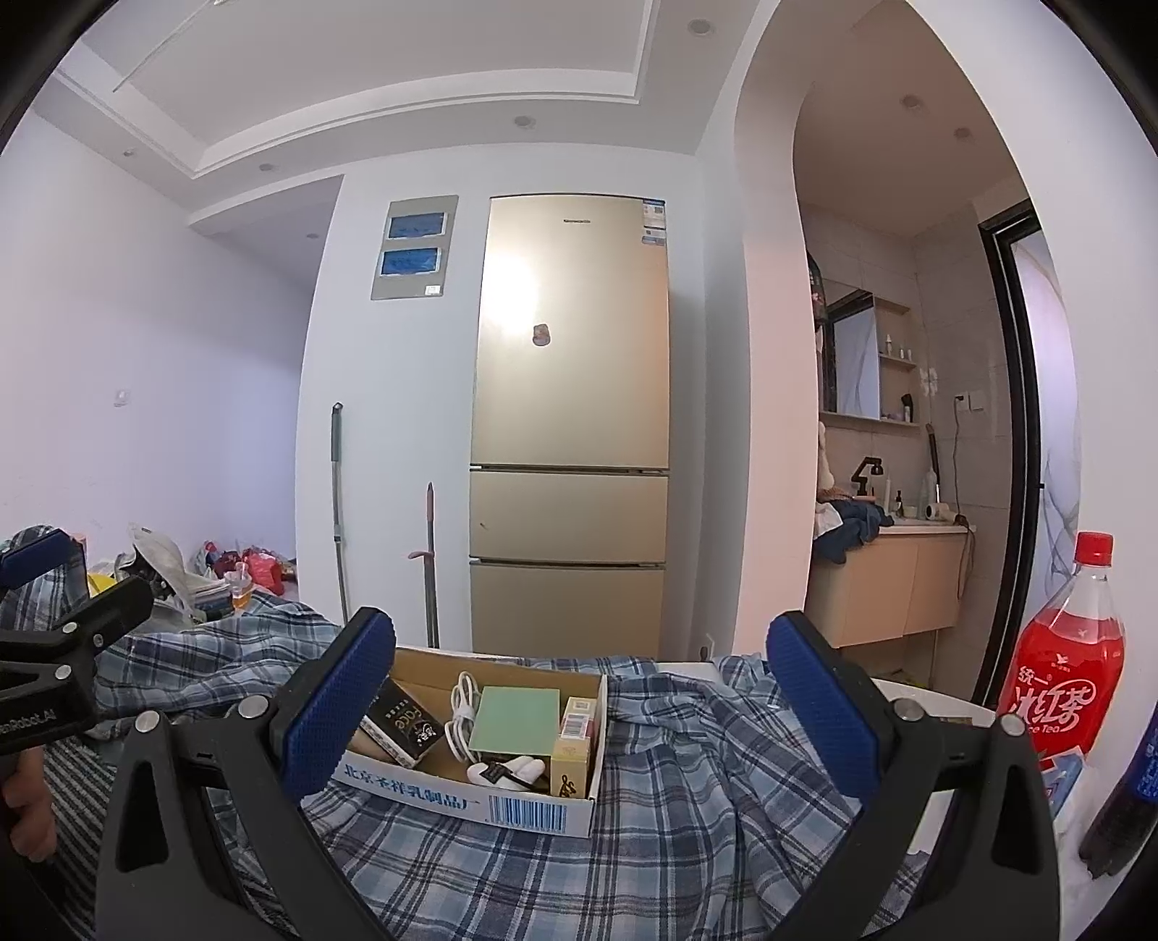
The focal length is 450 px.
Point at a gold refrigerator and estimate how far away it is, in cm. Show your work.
Pixel: (569, 446)
Edges: (473, 424), (668, 427)
Size in the image = sqrt((668 - 473)^2 + (427 - 424)^2) = 195 px
Real size: about 51.4 cm
Depth = focal length * real size / size in the image = 450 * 51.4 / 195 = 118.6 cm
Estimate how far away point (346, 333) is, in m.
1.641
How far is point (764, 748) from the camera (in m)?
0.263
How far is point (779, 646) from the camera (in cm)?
10.1
